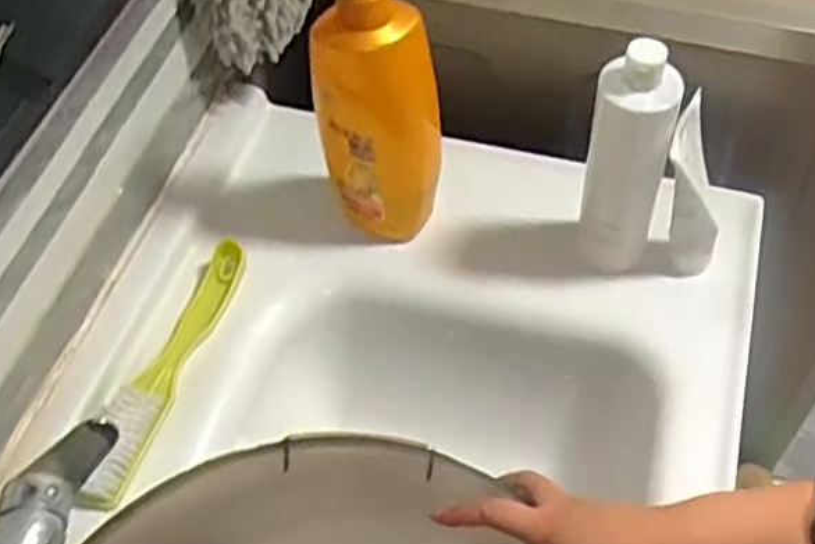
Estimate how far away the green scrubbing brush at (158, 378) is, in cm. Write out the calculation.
Edges: (229, 238), (81, 508)
Physical size across the line of sight ≈ 23.3 cm
Apparent size = √((229 - 81)² + (508 - 238)²) = 308 px
Focal length ≈ 870 px
Distance from the camera = focal length × physical size / apparent size = 870 × 23.3 / 308 = 65.8 cm
